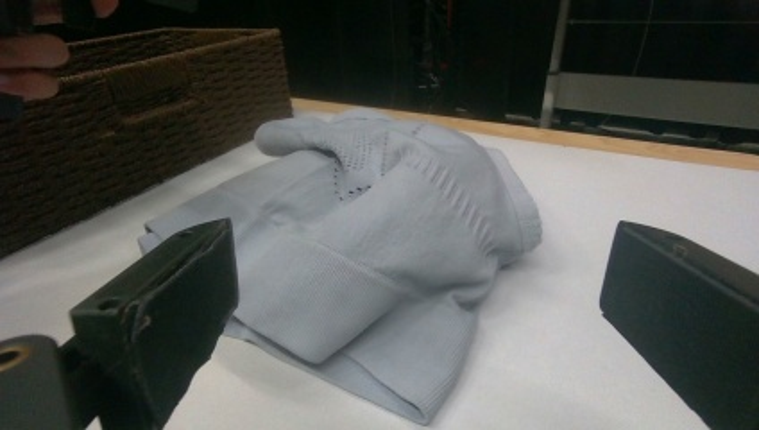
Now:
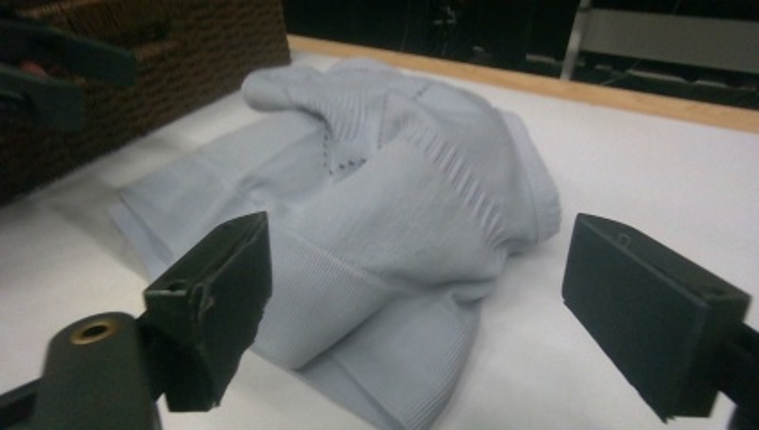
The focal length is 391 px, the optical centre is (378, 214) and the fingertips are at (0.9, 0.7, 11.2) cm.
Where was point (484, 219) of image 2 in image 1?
[476, 227]
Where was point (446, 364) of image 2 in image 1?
[450, 356]
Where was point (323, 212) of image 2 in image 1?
[338, 224]
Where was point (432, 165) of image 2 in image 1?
[429, 184]
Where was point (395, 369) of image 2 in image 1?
[405, 363]
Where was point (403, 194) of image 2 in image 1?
[406, 206]
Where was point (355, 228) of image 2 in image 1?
[367, 235]
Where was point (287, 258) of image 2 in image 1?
[309, 263]
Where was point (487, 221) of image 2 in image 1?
[479, 229]
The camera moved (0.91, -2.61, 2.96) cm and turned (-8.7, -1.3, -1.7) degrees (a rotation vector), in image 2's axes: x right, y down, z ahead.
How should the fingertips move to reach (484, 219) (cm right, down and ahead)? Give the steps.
Same point in image 1: (476, 227)
Lens distortion: small
With the camera's turn undone = (476, 227) rotated by (8.7, 1.3, 1.7) degrees = (487, 170)
Shift in y = 170 - 219 = -49 px
Pixels from centre = 170 - 214 = -44 px
Depth = (focal length · move down - pixels from centre · move ahead) / shift = (391 · (-2.61) - (-44) · 2.96) / (-49) = (-1020.51 - (-130.24)) / (-49) = -890.27 / (-49) = 18.2 cm
Right of the camera = (x - centre x) · depth / focal length = (484 - 378) · 18.2 / 391 = 4.9 cm
Down from the camera = (y - centre y) · depth / focal length = (219 - 214) · 18.2 / 391 = 0.2 cm
Offset = (right, down, depth) - fingertips = (4.9, 0.2, 18.2) - (0.9, 0.7, 11.2) = (4.0, -0.5, 7.0) cm
Is that point where the fingertips would close? no
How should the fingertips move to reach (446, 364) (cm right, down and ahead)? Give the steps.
Same point in image 1: (450, 356)
Lens distortion: small
With the camera's turn undone = (450, 356) rotated by (8.7, 1.3, 1.7) degrees = (453, 294)
Shift in y = 294 - 364 = -70 px
Pixels from centre = 294 - 214 = 80 px
Depth = (focal length · move down - pixels from centre · move ahead) / shift = (391 · (-2.61) - 80 · 2.96) / (-70) = (-1020.51 - 236.8) / (-70) = -1257.31 / (-70) = 18.0 cm
Right of the camera = (x - centre x) · depth / focal length = (446 - 378) · 18.0 / 391 = 3.1 cm
Down from the camera = (y - centre y) · depth / focal length = (364 - 214) · 18.0 / 391 = 6.9 cm
Offset = (right, down, depth) - fingertips = (3.1, 6.9, 18.0) - (0.9, 0.7, 11.2) = (2.2, 6.2, 6.8) cm
Is that point where the fingertips would close? no
